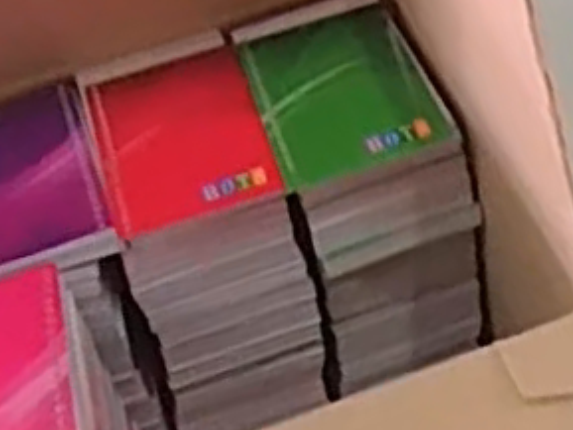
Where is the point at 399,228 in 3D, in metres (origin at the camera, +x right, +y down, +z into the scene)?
(0.054, 0.007, 0.576)

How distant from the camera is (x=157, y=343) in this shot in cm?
60.6

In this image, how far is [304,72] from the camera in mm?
601

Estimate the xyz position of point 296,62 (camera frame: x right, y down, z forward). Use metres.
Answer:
(0.005, -0.076, 0.610)

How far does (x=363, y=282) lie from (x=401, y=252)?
0.090 feet

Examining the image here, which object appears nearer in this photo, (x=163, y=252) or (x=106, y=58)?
(x=163, y=252)

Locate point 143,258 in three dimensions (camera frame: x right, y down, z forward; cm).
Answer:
(-6.5, 2.0, 56.1)

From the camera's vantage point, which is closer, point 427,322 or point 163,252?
point 163,252

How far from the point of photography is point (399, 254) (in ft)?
1.951

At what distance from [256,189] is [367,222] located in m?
0.057

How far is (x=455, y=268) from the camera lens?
61.6 centimetres

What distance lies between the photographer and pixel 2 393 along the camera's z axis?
1.584 feet

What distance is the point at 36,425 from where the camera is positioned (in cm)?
46.9

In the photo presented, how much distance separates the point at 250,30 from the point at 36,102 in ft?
0.377

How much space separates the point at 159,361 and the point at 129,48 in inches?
6.43

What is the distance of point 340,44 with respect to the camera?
2.004 ft

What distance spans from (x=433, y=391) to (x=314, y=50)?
24.0 cm

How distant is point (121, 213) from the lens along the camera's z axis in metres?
0.553

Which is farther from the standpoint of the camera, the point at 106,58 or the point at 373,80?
the point at 106,58

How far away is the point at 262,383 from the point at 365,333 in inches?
2.31

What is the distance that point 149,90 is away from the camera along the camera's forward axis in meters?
0.618
